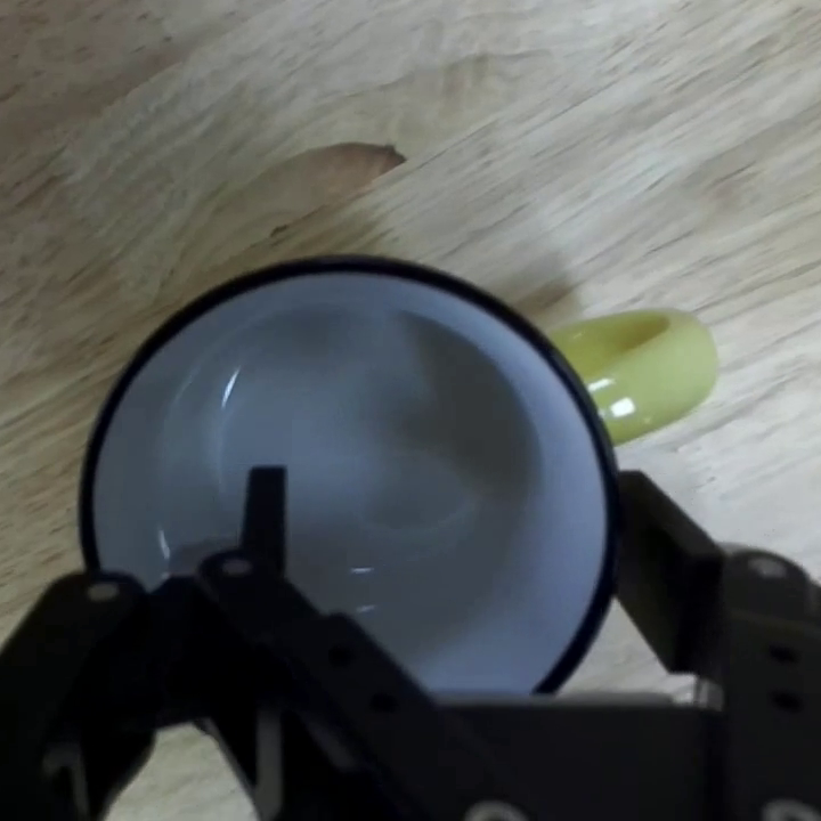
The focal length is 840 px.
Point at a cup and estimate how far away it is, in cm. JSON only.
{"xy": [360, 423], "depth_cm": 21.7}
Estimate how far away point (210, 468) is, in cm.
21.5
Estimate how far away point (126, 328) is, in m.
0.232
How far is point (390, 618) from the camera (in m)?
0.203
